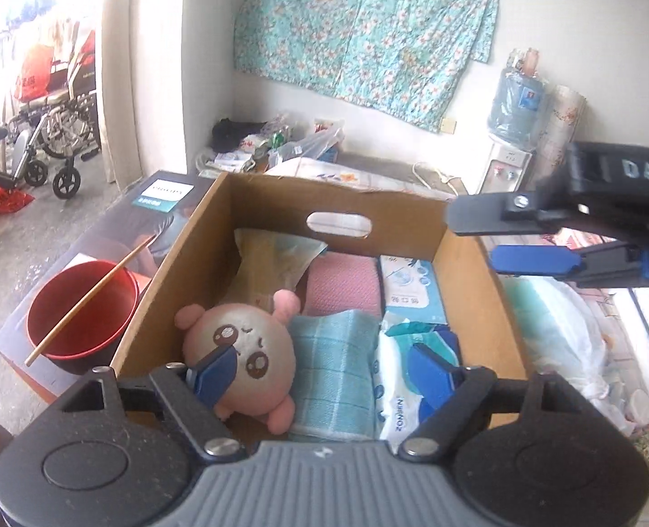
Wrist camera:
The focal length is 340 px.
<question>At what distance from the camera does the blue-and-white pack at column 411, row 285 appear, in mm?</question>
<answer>Looks like 405 millimeters.</answer>
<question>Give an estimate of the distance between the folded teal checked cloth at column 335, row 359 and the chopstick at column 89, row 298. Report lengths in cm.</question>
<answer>I'd say 28.4 centimeters.</answer>
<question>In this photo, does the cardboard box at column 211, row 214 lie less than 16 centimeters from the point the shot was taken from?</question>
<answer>No</answer>
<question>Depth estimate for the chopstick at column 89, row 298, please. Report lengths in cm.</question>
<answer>Close to 31.8 centimeters.</answer>
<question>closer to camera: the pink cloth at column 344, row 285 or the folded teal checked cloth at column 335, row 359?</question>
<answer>I'd say the folded teal checked cloth.</answer>
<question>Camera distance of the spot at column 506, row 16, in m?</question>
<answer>The spot at column 506, row 16 sits about 1.243 meters away.</answer>
